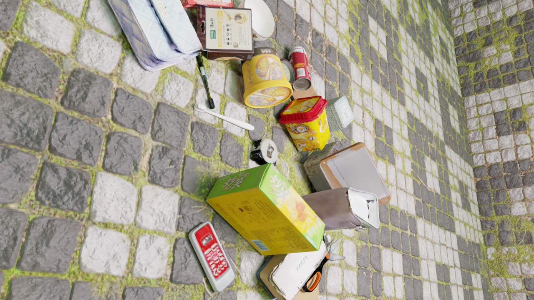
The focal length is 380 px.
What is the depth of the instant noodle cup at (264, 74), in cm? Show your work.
Edges: (267, 46), (267, 107)
Actual size across the view ~ 14.8 cm
Apparent size = 107 - 46 = 61 px
Distance from the camera = focal length * actual size / apparent size = 380 * 14.8 / 61 = 92.2 cm
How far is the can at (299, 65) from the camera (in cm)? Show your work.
Edges: (296, 46), (302, 91)
Actual size across the view ~ 12.8 cm
Apparent size = sqrt((302 - 296)**2 + (91 - 46)**2) = 45 px
Distance from the camera = focal length * actual size / apparent size = 380 * 12.8 / 45 = 108.1 cm
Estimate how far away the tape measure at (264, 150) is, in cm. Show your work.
Edges: (250, 152), (278, 152)
Actual size across the view ~ 6.8 cm
Apparent size = 278 - 250 = 28 px
Distance from the camera = focal length * actual size / apparent size = 380 * 6.8 / 28 = 92.3 cm
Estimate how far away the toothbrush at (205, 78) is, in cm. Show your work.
Edges: (198, 54), (212, 109)
Actual size across the view ~ 12.5 cm
Apparent size = sqrt((212 - 198)**2 + (109 - 54)**2) = 57 px
Distance from the camera = focal length * actual size / apparent size = 380 * 12.5 / 57 = 83.3 cm
